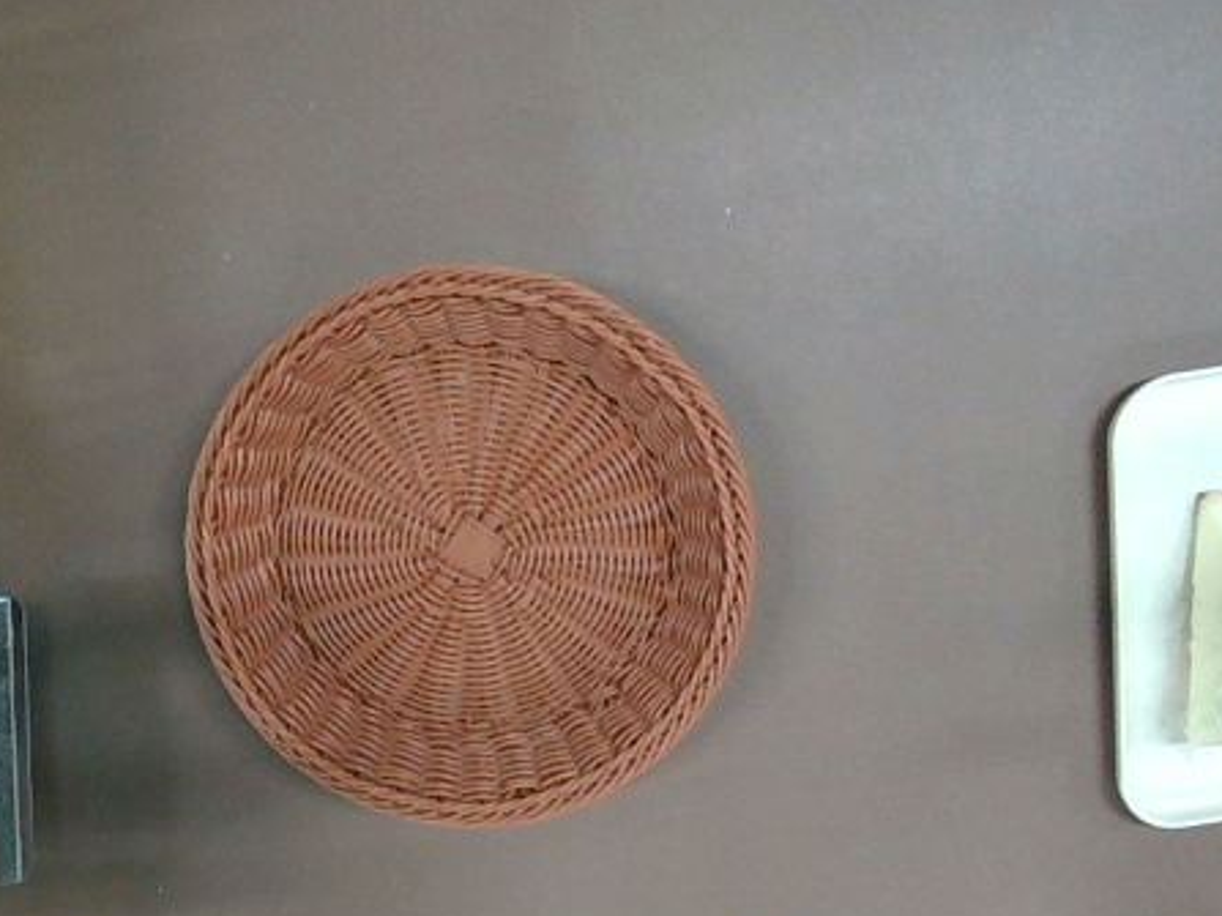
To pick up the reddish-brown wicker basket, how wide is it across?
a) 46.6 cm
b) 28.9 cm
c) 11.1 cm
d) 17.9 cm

b

